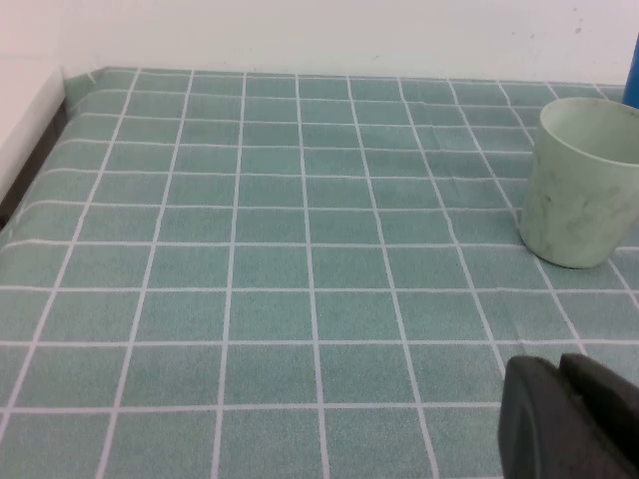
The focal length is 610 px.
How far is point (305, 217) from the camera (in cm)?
41.0
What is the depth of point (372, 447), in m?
0.281
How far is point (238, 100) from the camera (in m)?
0.535
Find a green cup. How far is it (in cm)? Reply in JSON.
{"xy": [584, 184], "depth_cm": 33.8}
